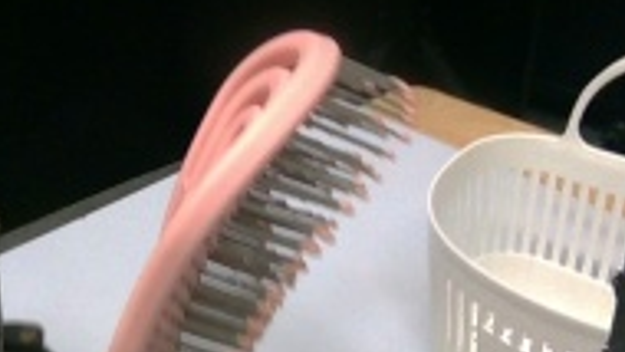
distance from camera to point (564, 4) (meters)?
That's 1.547 meters.

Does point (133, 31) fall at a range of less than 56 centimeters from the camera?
no

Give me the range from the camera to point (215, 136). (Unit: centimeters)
Estimated at 17.6 centimeters.

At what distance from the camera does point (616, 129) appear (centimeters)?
Its depth is about 168.3 centimeters.

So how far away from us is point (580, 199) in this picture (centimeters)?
Approximately 36.1 centimeters.

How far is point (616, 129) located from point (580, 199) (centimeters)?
Approximately 143.3 centimeters.

